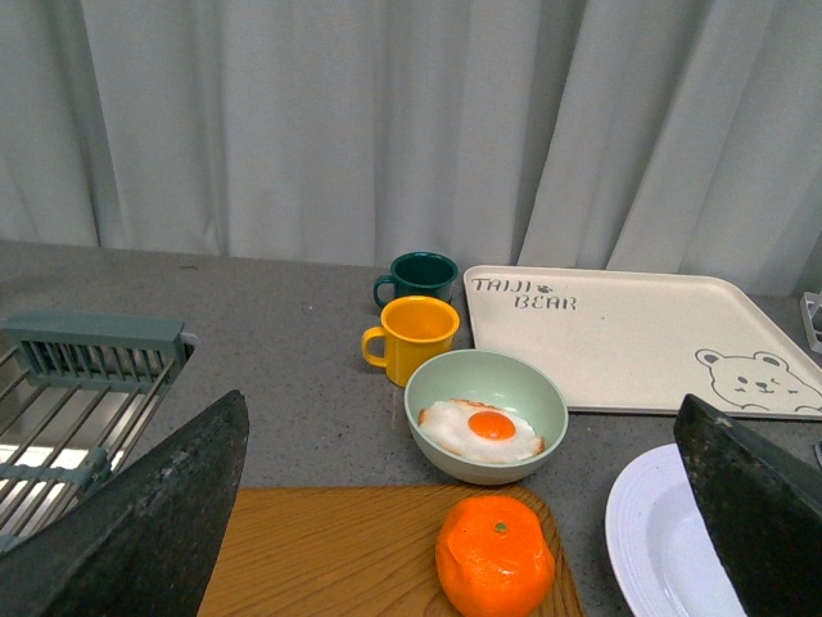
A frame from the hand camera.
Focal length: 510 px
Seen from the camera, the orange at (495, 554) lies at a depth of 302 mm.
To center on the orange at (495, 554), the arm must translate right.
